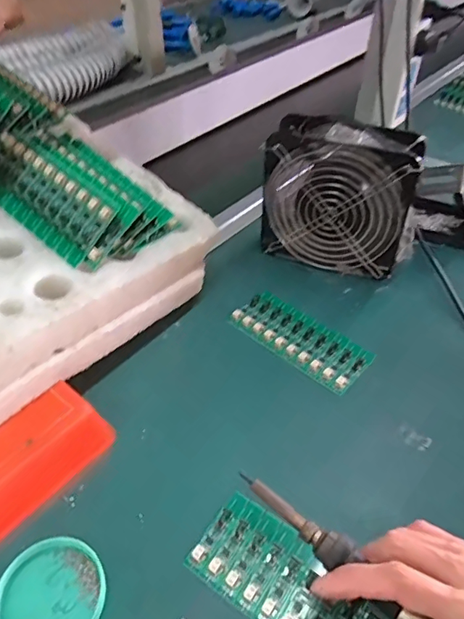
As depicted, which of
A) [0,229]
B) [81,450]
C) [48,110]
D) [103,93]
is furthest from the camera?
[103,93]

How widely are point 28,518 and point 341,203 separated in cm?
38.7

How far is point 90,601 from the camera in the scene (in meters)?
0.307

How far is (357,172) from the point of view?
1.504 ft

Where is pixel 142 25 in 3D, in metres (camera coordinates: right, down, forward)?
(-0.167, -0.528, 0.891)

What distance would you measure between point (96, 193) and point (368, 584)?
33.6cm

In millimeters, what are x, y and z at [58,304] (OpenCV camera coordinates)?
(-131, -4, 363)

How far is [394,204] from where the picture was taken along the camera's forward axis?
46.6 centimetres

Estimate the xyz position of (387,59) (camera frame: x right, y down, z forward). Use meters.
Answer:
(0.205, -0.330, 0.632)

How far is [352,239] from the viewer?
50.4 centimetres

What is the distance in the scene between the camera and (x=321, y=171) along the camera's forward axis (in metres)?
0.475

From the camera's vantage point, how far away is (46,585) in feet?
1.031

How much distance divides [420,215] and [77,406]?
0.476 meters

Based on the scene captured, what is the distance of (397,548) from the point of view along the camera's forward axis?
0.919 ft

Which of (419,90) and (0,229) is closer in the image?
(0,229)

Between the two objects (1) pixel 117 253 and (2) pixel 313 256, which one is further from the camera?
(2) pixel 313 256

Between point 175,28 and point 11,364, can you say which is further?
point 175,28

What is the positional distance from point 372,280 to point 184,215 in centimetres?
21.7

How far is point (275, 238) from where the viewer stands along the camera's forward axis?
53.9cm

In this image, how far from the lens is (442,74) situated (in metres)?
1.038

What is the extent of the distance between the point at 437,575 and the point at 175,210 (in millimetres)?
364

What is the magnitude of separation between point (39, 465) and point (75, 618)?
0.101 m

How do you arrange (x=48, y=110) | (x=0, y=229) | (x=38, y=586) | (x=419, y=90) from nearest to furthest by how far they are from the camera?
(x=38, y=586) → (x=0, y=229) → (x=48, y=110) → (x=419, y=90)
